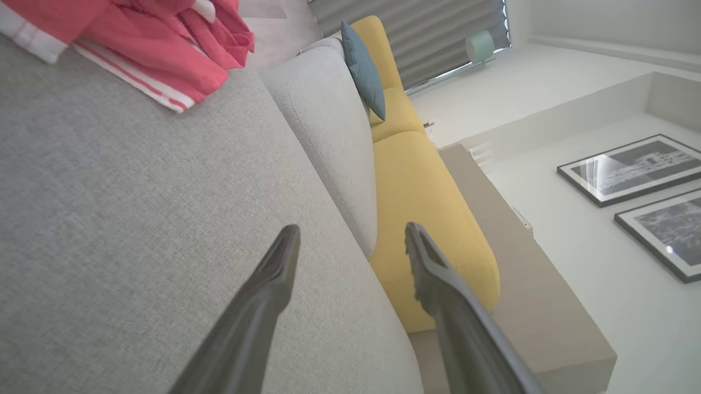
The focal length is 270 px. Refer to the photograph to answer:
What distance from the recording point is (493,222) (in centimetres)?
123.6

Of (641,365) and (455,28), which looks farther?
(455,28)

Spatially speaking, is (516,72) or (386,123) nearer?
(386,123)

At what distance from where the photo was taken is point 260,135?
304mm

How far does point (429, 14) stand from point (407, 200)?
3.123 meters

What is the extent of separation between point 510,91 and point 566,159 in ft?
2.941

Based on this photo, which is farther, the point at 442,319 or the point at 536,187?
the point at 536,187

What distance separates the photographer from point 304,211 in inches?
13.41

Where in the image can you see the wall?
(591, 306)

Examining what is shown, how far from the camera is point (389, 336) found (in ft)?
1.667

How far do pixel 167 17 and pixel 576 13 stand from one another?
137.44 inches

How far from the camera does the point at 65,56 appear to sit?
13.7 centimetres

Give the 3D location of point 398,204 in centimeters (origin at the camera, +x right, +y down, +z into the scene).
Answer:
(19.2, -1.7, 106.9)

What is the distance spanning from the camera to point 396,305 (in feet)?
2.761

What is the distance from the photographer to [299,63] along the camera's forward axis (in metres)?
0.823

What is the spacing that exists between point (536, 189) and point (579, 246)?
1.604ft

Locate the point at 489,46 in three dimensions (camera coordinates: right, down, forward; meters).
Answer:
(1.533, -1.795, 2.868)

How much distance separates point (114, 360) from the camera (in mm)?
123
